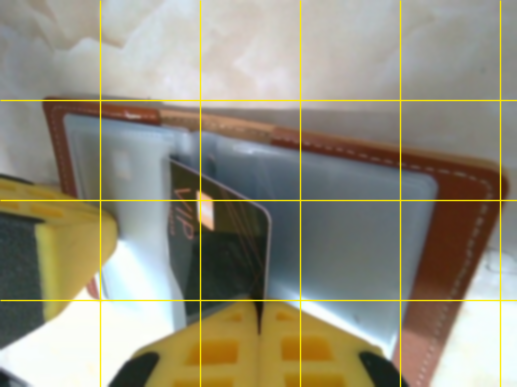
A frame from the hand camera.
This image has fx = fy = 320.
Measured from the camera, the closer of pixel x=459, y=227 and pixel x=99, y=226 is pixel x=459, y=227.
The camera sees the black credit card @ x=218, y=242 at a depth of 10.1 centimetres.
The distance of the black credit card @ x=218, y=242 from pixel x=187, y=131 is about 3.9 centimetres.
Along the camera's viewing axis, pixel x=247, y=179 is 10.4 centimetres out.
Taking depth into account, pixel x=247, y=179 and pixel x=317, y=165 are 2.4 centimetres apart.
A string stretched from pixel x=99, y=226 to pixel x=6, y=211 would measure 3.0 centimetres.
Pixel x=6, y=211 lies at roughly 9.5 centimetres from the camera.
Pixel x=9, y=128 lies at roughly 15.0 centimetres from the camera.
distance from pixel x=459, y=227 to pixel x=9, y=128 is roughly 18.9 centimetres
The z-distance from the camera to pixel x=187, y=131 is 10.7 centimetres.
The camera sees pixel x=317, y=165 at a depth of 9.3 centimetres.
